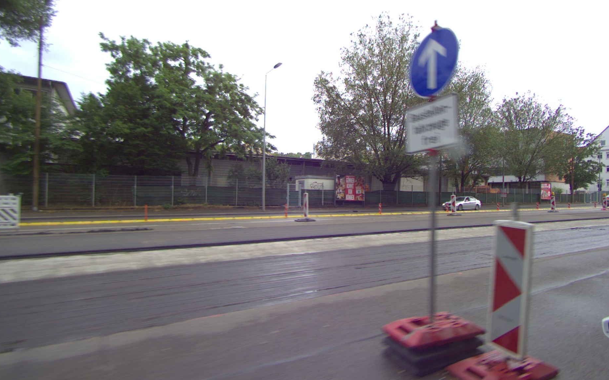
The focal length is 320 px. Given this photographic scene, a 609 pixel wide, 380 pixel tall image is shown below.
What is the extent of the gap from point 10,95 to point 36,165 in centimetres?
509

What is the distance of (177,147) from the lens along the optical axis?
24660 millimetres

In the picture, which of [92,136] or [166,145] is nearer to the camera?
[92,136]

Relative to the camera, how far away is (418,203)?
1490 inches

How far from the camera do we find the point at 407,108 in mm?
3156

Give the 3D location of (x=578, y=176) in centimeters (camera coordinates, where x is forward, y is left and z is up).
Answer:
(6052, -5117, 235)

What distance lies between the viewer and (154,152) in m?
26.7

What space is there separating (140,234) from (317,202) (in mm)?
23238

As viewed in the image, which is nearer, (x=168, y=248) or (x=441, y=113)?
(x=441, y=113)

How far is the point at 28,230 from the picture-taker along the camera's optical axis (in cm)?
928

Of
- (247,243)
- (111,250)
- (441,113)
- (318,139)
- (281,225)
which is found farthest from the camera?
(318,139)

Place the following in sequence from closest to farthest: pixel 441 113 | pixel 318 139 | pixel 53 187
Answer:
pixel 441 113 < pixel 53 187 < pixel 318 139

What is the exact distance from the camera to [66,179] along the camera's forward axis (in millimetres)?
24351

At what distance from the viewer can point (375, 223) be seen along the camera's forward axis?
12.8 m

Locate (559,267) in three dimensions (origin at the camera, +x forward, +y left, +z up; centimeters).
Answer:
(650, -512, -149)

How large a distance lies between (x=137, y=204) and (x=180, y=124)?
6990 millimetres

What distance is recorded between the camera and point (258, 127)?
26.2m

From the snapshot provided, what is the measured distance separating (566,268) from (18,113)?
105 feet

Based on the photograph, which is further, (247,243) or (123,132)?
(123,132)

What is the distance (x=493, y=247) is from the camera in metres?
2.78

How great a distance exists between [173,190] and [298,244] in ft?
61.5

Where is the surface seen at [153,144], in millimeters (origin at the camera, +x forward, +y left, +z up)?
(23011, 10693, 3125)

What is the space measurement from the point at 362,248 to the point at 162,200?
65.7 feet
